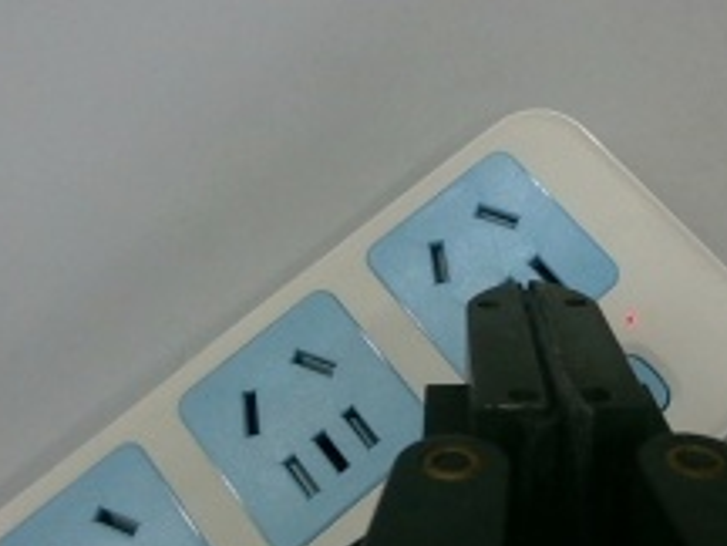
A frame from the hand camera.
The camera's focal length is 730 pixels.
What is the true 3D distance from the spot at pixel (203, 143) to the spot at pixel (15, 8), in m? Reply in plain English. The distance from the spot at pixel (203, 143) to the spot at pixel (15, 8) is 0.070 m.
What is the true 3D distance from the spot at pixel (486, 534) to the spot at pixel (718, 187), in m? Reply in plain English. The distance from the spot at pixel (486, 534) to the spot at pixel (718, 187) is 0.132 m.
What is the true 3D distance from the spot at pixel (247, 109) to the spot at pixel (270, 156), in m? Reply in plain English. The distance from the spot at pixel (247, 109) to the spot at pixel (270, 156) is 0.015 m.
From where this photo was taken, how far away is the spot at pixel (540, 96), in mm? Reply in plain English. Measured from the camera, the spot at pixel (540, 96) is 177 mm away.
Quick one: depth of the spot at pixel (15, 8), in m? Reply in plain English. The spot at pixel (15, 8) lies at roughly 0.212 m from the camera.
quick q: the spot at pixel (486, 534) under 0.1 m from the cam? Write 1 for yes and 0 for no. 1
